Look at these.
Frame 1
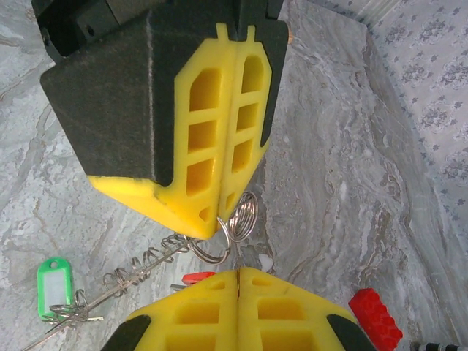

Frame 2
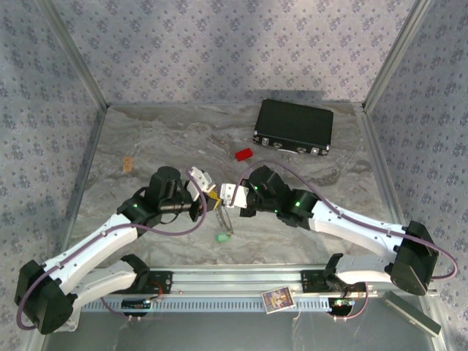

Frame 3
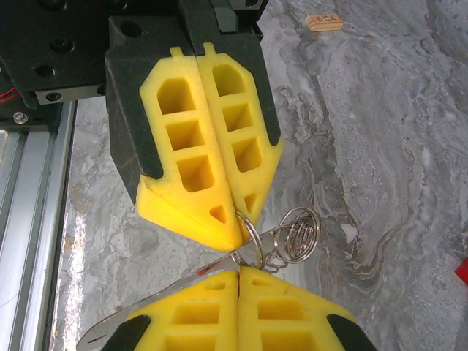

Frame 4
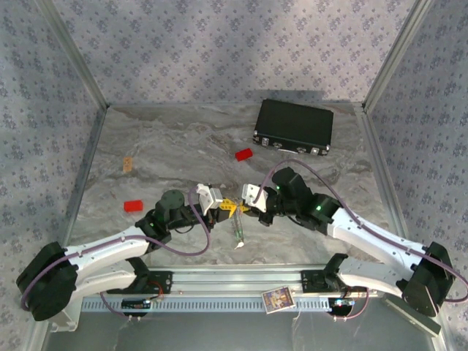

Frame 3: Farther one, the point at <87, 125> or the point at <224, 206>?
It's the point at <87, 125>.
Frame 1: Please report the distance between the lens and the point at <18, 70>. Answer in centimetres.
It's 28.0 cm away.
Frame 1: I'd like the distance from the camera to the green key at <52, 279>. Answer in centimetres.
The green key at <52, 279> sits about 22.6 cm away.
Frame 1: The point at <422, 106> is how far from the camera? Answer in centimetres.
It's 60.2 cm away.
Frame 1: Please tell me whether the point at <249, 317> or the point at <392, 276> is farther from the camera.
It's the point at <392, 276>.
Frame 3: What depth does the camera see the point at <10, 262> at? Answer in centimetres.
Looks like 25.0 cm.
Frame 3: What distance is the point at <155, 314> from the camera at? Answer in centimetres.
The camera is 6.5 cm from the point at <155, 314>.
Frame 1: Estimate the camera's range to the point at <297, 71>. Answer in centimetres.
About 48.7 cm.
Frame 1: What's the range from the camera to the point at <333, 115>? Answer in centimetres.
That's 48.5 cm.
